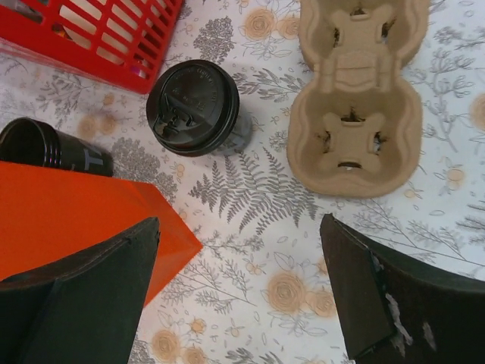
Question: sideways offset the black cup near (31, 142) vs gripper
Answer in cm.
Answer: My estimate is 25.8 centimetres left.

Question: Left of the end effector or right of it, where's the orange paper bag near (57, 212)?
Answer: From what I can see, left.

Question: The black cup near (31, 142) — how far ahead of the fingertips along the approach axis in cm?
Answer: 19.0 centimetres along the approach axis.

